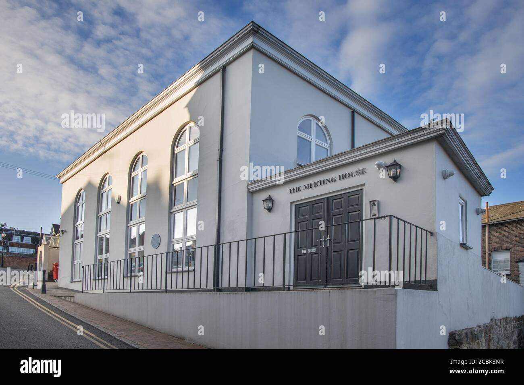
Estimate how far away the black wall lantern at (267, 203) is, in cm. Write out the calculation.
Edge pixels: (262, 199), (271, 211)
True size ≈ 32.3 cm
Apparent size = sqrt((271 - 262)^2 + (211 - 199)^2) = 15 px
Focal length ≈ 460 px
Depth = focal length * true size / apparent size = 460 * 32.3 / 15 = 990.5 cm
